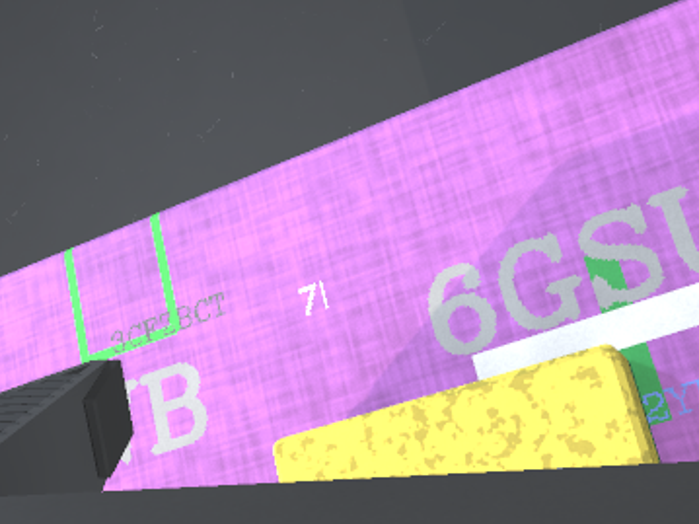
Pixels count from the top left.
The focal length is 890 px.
depth to the spot at (x=92, y=123) - 117.5 cm.
the spot at (x=407, y=320) to the spot at (x=135, y=318) dist - 10.2 cm.
farther item, the spot at (x=195, y=162) vs the spot at (x=135, y=318) - The spot at (x=195, y=162).
